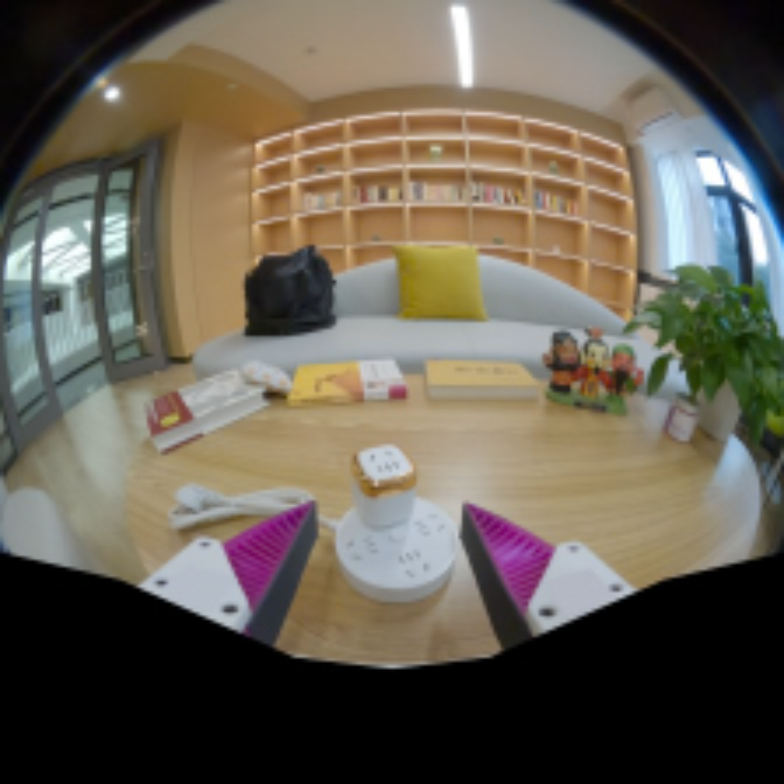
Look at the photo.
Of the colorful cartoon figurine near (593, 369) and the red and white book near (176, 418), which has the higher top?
It's the colorful cartoon figurine.
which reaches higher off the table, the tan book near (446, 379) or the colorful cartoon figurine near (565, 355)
It's the colorful cartoon figurine.
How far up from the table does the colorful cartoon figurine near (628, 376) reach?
I'd say 0.110 m.
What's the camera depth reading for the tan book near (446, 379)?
Maybe 0.527 m.
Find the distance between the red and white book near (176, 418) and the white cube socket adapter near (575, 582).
Approximately 0.498 m.
